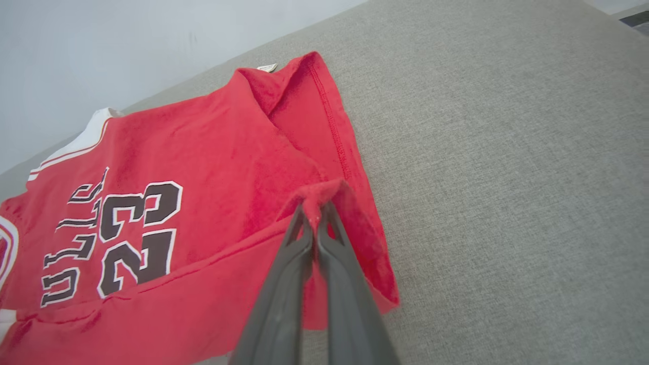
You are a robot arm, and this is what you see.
In this image, the depth of pixel (545, 308) is roughly 12.3 cm.
Pixel (532, 32) lies at roughly 21.5 cm from the camera.
The z-distance from the camera to pixel (289, 172) is 18.5 cm.
From where the picture was taken, pixel (216, 39) is about 45.0 cm away.
From where the picture was taken, pixel (394, 168) is about 17.5 cm away.
Comparing pixel (371, 47) with pixel (398, 186), the nearer to the camera is pixel (398, 186).
